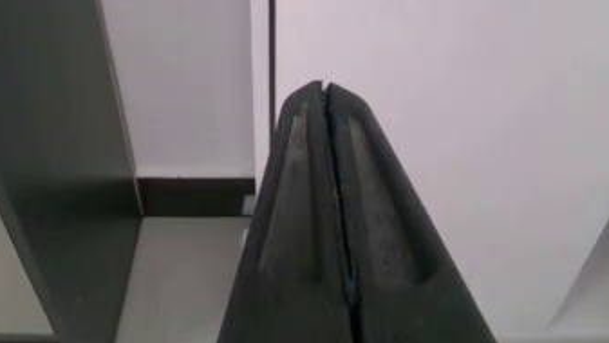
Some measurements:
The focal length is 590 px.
* **which farther the point at x=93, y=246 vs the point at x=308, y=46:** the point at x=93, y=246
* **more distant: the closed door at pixel x=515, y=31 or the point at x=11, y=179:** the point at x=11, y=179
* **farther object (the point at x=42, y=264 | the point at x=477, y=179):** the point at x=42, y=264
* **Distance (the closed door at pixel x=515, y=31, the point at x=93, y=246):** 16.5 in
* **the point at x=205, y=300/the point at x=483, y=98 closer to camera:** the point at x=483, y=98
